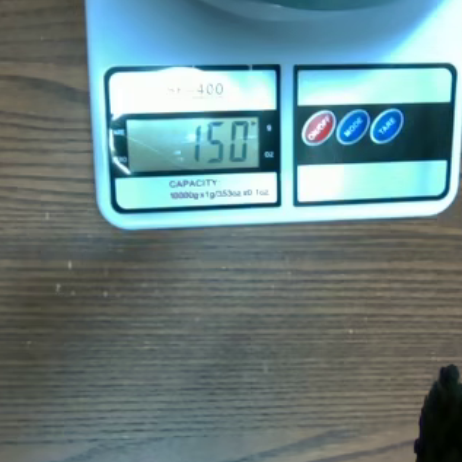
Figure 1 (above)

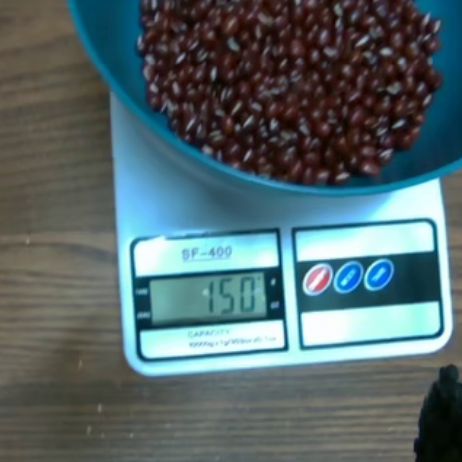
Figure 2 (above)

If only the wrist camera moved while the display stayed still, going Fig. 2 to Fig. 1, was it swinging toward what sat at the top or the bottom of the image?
the bottom
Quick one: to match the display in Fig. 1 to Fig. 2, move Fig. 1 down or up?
down
